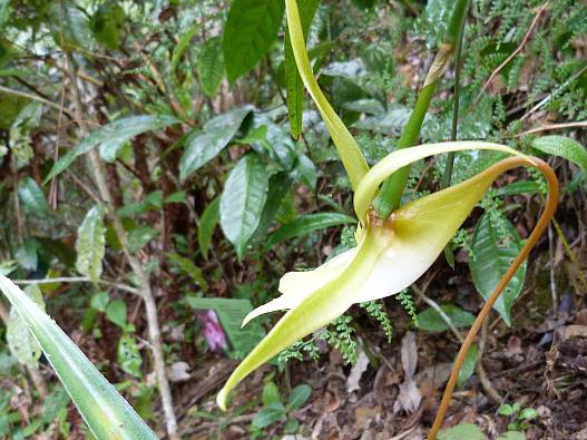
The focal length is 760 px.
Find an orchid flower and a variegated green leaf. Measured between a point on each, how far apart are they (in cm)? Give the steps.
Orchid flower: at (374, 234), depth ≈ 29.6 cm
Variegated green leaf: at (22, 333), depth ≈ 68.6 cm
Offset across the image ≈ 33.4 cm
Depth offset = 68.6 - 29.6 = 39.0 cm
Distance = sqrt(offset across the image^2 + depth offset^2) = sqrt(33.4^2 + 39.0^2) = 51.3 cm
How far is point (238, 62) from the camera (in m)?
0.52
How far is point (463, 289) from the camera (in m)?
0.70
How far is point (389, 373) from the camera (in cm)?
70.8
